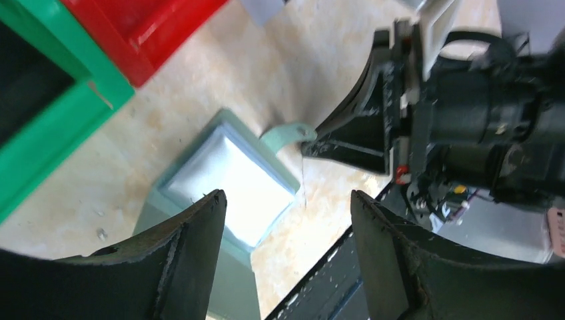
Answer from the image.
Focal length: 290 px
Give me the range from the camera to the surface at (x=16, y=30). Roughly 15.5 cm.
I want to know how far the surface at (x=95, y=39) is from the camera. I'd estimate 12.7 cm.
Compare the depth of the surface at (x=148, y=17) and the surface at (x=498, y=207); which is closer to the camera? That would be the surface at (x=148, y=17).
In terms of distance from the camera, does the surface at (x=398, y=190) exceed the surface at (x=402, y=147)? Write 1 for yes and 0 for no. 1
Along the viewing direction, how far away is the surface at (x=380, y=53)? Approximately 17.4 cm.
